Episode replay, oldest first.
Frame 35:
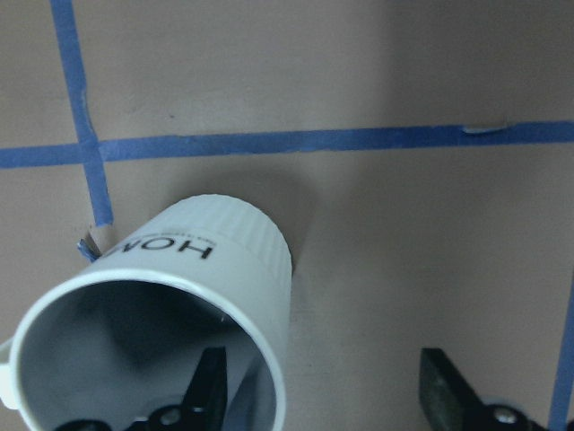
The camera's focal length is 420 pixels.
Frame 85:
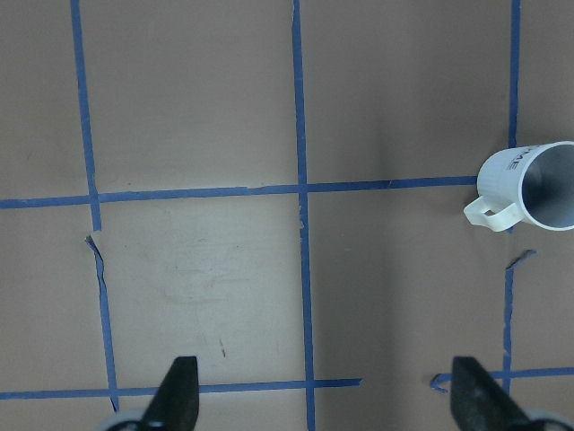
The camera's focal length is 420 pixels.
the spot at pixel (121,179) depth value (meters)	0.47
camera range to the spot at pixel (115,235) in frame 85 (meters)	0.48
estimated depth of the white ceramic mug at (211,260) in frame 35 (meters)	0.13
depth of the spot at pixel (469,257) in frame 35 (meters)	0.21
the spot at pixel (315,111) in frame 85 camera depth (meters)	0.46
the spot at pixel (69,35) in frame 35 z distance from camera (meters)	0.18
